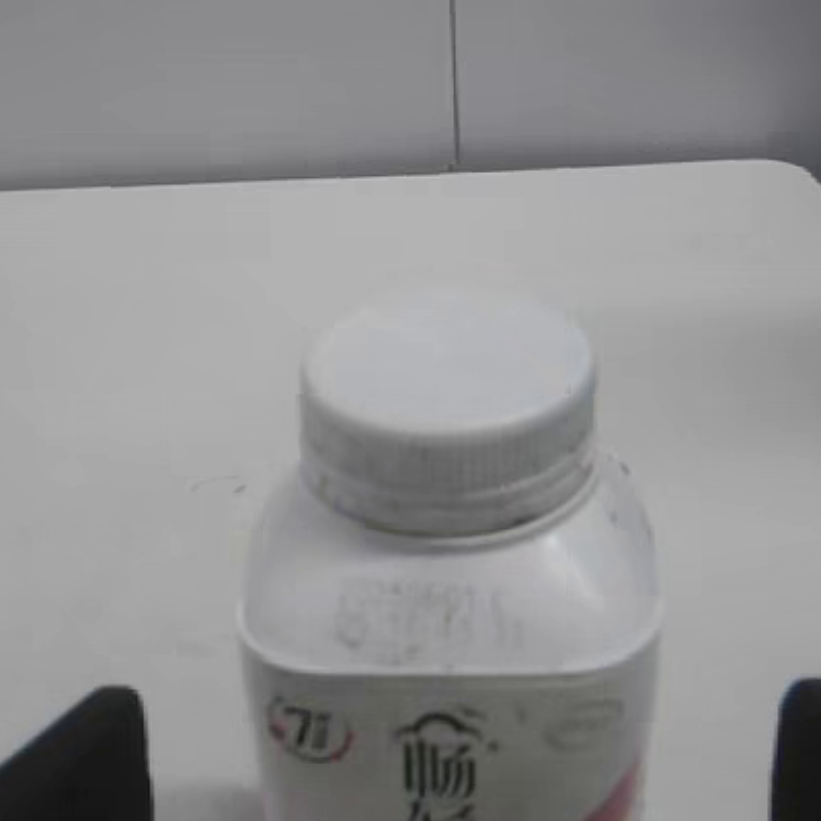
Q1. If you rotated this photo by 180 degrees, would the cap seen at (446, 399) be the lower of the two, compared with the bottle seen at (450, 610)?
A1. Yes.

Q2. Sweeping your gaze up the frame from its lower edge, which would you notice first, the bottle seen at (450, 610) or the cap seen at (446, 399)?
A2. The bottle.

